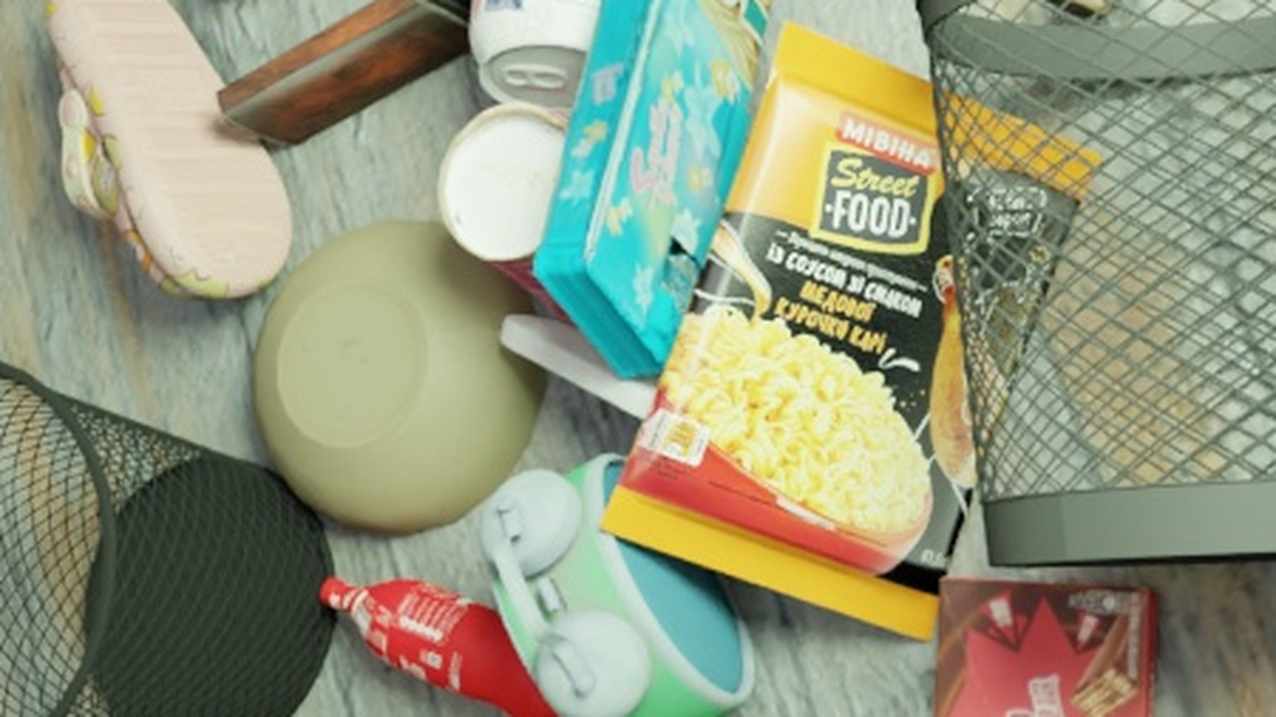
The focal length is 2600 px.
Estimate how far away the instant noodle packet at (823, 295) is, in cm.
108.1
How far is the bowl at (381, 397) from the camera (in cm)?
122.4
